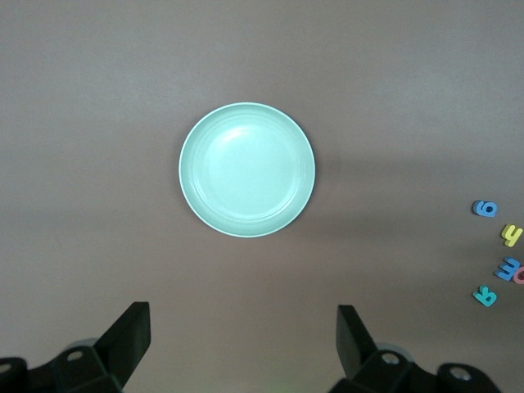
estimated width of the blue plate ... 19.8 cm
